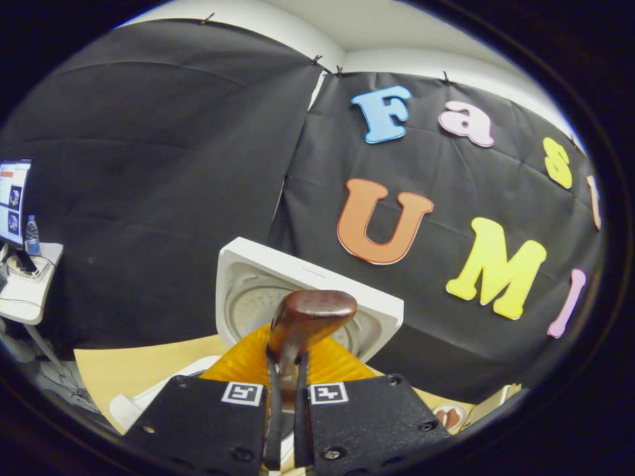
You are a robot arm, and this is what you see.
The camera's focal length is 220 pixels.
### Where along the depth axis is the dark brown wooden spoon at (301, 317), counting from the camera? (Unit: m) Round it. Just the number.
0.07

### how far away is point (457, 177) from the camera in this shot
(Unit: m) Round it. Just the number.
0.62

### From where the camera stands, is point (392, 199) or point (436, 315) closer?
point (436, 315)

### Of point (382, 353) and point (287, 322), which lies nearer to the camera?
point (287, 322)

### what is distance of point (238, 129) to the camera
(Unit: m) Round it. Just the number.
0.76

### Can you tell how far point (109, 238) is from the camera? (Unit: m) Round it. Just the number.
0.52

